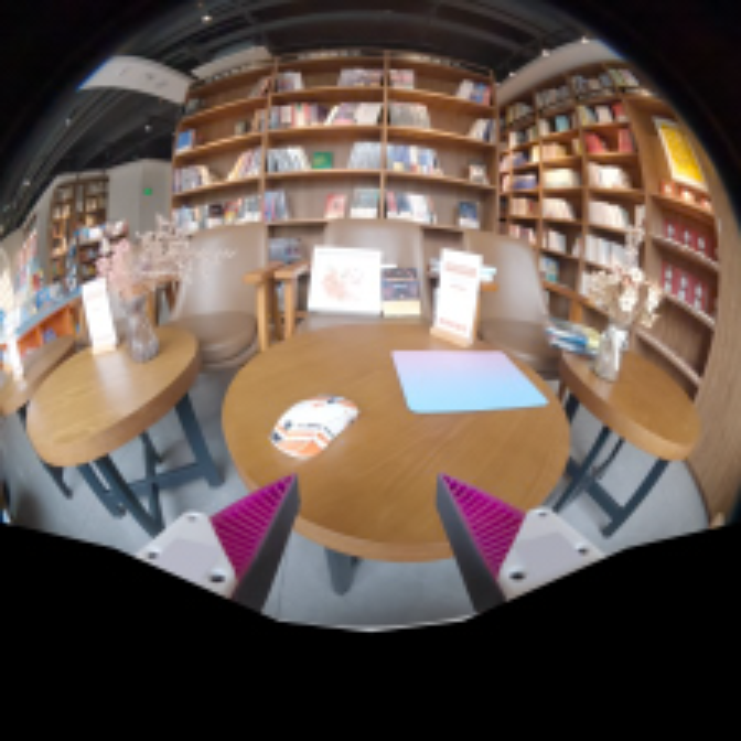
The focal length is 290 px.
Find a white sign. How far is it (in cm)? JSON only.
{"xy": [342, 282], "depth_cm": 112.4}
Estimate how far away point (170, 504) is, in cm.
69.2
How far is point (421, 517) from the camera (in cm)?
26.4
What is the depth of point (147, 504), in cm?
64.8
